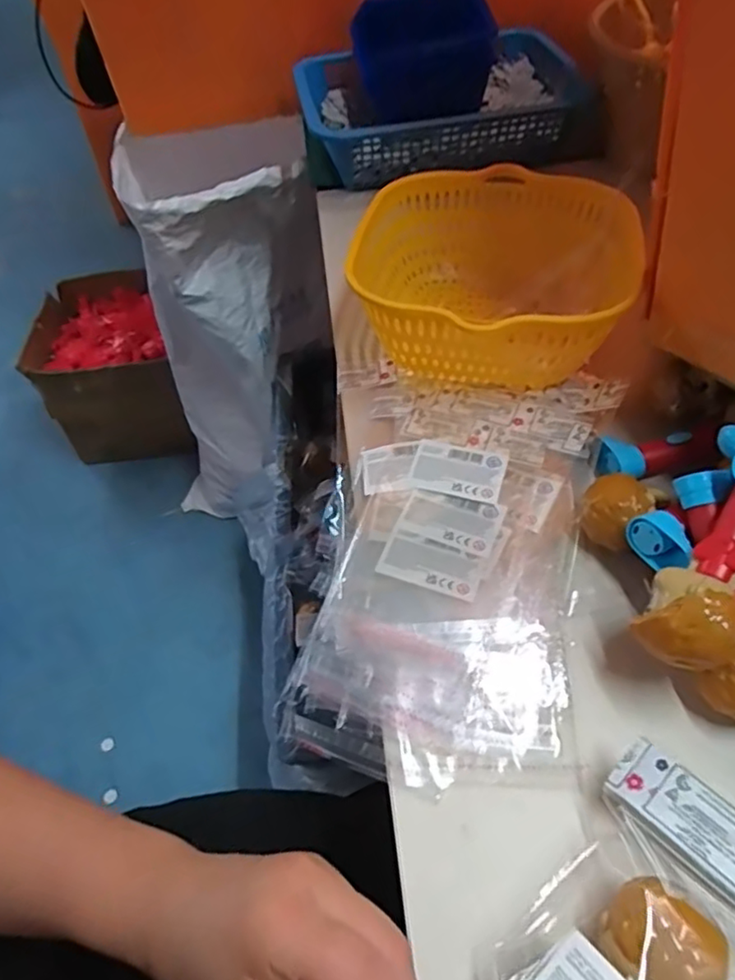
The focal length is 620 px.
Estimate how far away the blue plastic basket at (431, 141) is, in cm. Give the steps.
Edges: (305, 127), (595, 88)
Physical span ~ 31.3 cm
Apparent span = sqrt((595 - 305)**2 + (127 - 88)**2) = 293 px
Distance from the camera = focal length * physical span / apparent span = 620 * 31.3 / 293 = 66.2 cm
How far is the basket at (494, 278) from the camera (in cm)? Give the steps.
Edges: (344, 272), (644, 272)
Physical span ~ 22.1 cm
Apparent span = 644 - 344 = 300 px
Distance from the camera = focal length * physical span / apparent span = 620 * 22.1 / 300 = 45.7 cm
